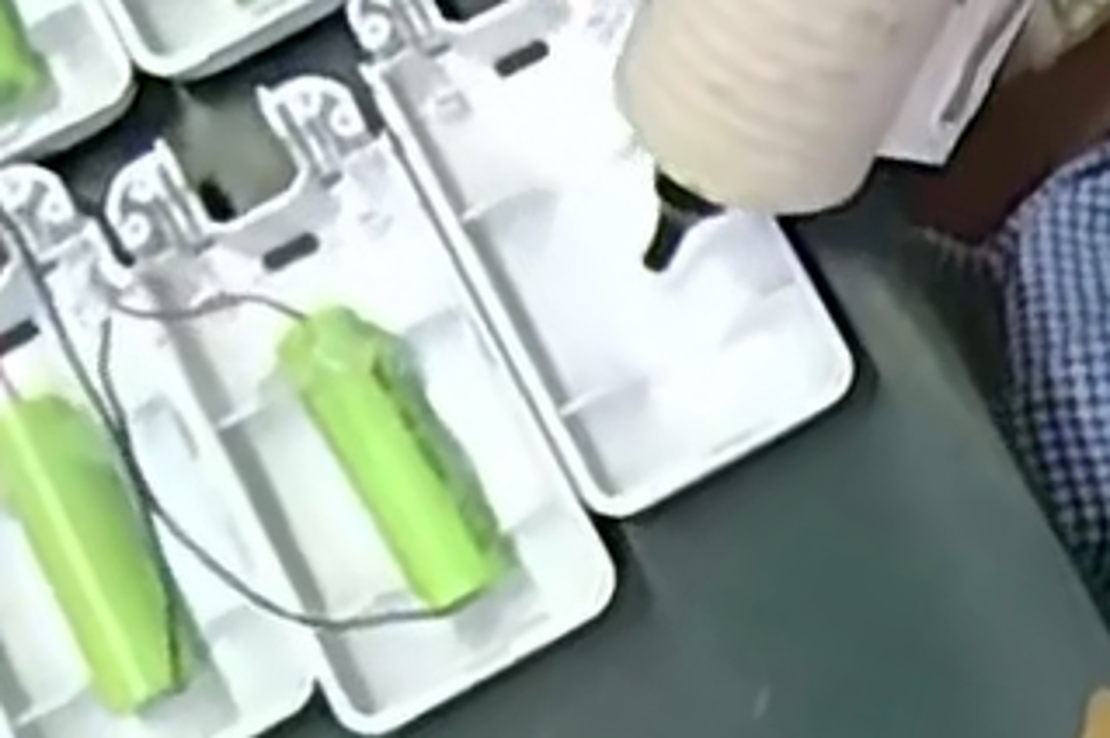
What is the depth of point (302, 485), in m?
0.319
